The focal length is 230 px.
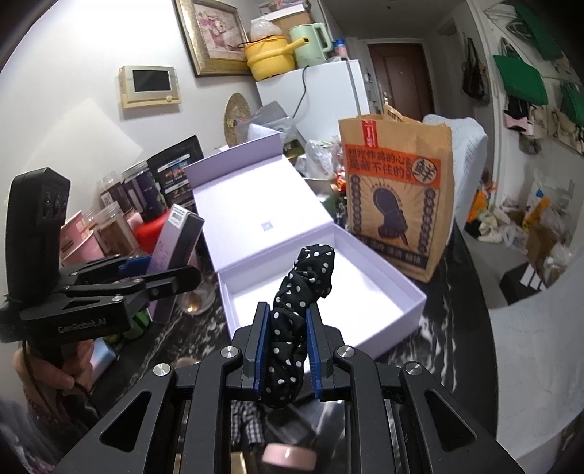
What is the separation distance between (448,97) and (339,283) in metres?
3.240

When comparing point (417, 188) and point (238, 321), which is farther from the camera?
point (238, 321)

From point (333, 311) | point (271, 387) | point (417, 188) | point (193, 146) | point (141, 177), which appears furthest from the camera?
point (193, 146)

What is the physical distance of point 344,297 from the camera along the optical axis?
1.063ft

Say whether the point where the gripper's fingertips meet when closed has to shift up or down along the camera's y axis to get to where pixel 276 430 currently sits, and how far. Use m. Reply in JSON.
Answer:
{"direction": "down", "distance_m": 0.166}

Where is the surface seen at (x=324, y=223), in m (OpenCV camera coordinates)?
(0.065, -0.045, 0.393)

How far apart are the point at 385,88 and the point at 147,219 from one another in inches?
151.27

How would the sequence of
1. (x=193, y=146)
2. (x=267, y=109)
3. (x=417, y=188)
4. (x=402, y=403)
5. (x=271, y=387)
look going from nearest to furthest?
(x=402, y=403) → (x=271, y=387) → (x=417, y=188) → (x=193, y=146) → (x=267, y=109)

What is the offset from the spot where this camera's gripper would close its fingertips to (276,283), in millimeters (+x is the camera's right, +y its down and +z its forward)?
(-20, 24, 256)

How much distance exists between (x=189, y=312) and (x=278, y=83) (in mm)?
1029

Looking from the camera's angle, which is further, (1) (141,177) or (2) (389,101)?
(2) (389,101)

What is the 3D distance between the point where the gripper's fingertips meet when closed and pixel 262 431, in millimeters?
183

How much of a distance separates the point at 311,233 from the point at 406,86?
12.409ft

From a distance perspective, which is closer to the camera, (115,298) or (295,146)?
(115,298)

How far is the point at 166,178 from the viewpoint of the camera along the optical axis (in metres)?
0.442

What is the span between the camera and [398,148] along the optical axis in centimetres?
23.2

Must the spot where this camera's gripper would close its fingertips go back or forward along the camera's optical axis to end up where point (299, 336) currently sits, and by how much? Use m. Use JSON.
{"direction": "back", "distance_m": 0.022}

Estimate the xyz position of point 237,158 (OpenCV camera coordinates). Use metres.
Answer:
(-0.110, -0.198, 0.454)

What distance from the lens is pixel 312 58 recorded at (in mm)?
755

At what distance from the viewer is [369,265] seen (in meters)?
0.327

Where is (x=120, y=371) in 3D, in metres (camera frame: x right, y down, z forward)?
(-0.308, 0.226, 0.282)

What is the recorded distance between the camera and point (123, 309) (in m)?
0.091

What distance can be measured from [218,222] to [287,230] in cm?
13.2

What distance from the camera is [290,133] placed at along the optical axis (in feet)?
2.018

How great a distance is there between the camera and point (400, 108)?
108.54 inches

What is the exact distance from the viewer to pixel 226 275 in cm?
36.4

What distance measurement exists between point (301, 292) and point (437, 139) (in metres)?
0.225
